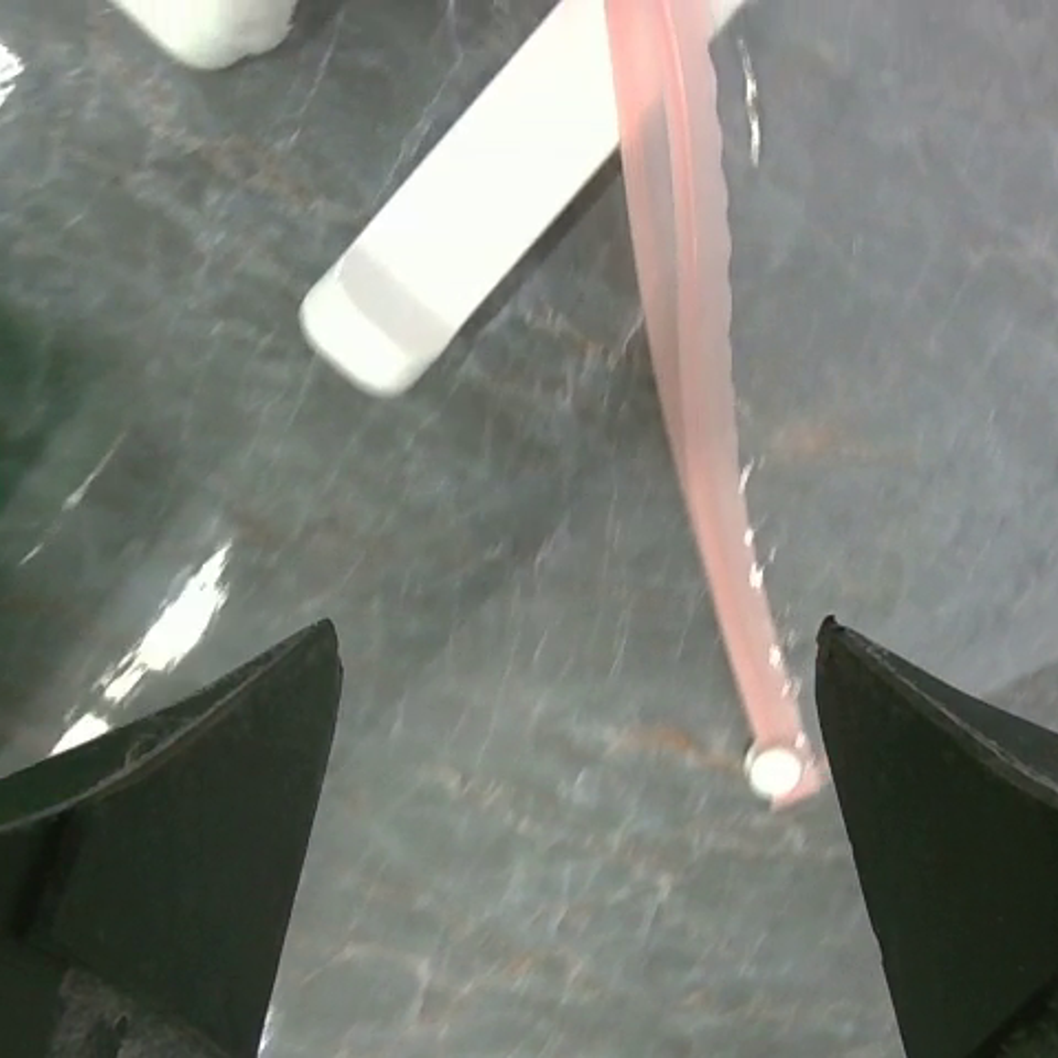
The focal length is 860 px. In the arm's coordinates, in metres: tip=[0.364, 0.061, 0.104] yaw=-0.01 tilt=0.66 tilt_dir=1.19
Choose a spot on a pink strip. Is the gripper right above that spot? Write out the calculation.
Pink strip: pixel (666, 87)
Spot straight below the gripper: (488, 529)
Offset right in the image ≈ 0.040 m
Offset up in the image ≈ 0.105 m
Image right, in the arm's axes = (cos(yaw), sin(yaw)) = (cos(-0.01), sin(-0.01)) = (1.000, -0.010)
Image up, in the arm's axes = (-sin(yaw), cos(yaw)) = (0.010, 1.000)
Move = offset right · image right + offset up · image up = 0.040 · (1.000, -0.010) + 0.105 · (0.010, 1.000) = (0.041, 0.105) m
New position = tip + move = (0.364, 0.061) + (0.041, 0.105) = (0.405, 0.166) m
Distance to move = √(0.041² + 0.105²) = 0.113 m
Lined up (within 0.02 m)? 0.113 ≥ 0.02, so no
